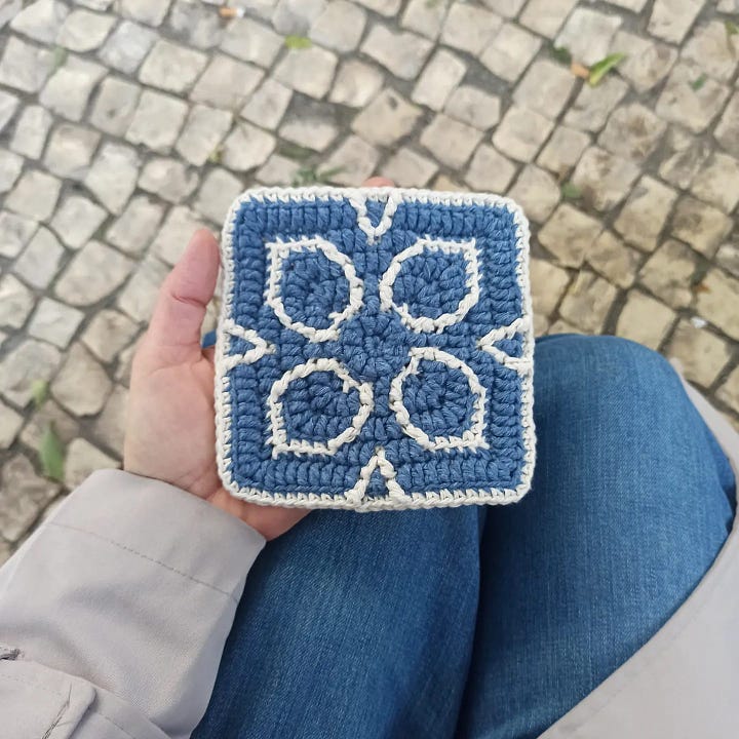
Does the camera see the surface at <135, 110> from a shorter distance than the surface at <519, 305>?
[A] Yes [B] No
[B] No
Does the camera see the stone paving block seen at <92, 275> from a shorter distance than the surface at <355, 430>?
[A] No [B] Yes
[A] No
What's the distance from my viewpoint to the surface at <63, 236>?
[A] 4.1ft [B] 0.9ft [C] 2.0ft [D] 8.5ft
[A] 4.1ft
how far away is the surface at <519, 305> from the stone paving block seen at <92, 275>
[A] 3.1ft [B] 2.0ft
[B] 2.0ft
I want to know how far the surface at <63, 236> is from the surface at <135, 110>.
[A] 0.3ft [B] 0.6ft
[B] 0.6ft
